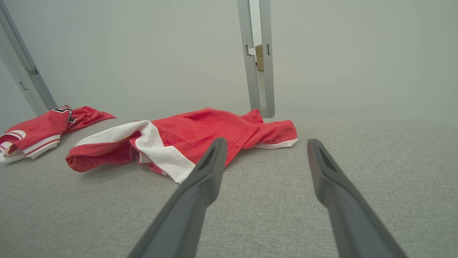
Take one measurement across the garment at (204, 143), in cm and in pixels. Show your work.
Actual size ≈ 35.7 cm
Edges: (72, 168), (294, 127)
Apparent size = √((294 - 72)² + (168 - 127)²) = 226 px
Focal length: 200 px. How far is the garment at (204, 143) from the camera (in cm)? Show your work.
Depth = focal length × actual size / apparent size = 200 × 35.7 / 226 = 31.6 cm
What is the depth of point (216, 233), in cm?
22.2
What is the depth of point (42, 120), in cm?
44.7
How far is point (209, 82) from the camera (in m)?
0.776
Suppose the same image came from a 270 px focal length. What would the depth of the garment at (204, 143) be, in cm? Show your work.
Depth = focal length × actual size / apparent size = 270 × 35.7 / 226 = 42.7 cm
